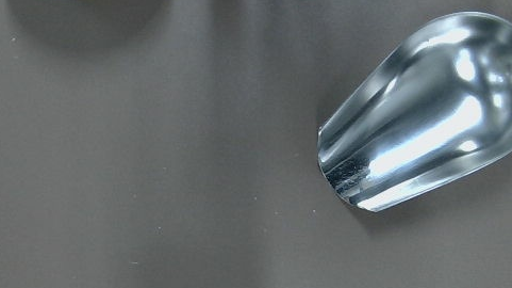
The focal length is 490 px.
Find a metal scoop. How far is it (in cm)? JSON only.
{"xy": [433, 113], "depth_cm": 32.7}
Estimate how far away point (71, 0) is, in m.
0.385
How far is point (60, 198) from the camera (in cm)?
37.8
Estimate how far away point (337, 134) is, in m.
0.346
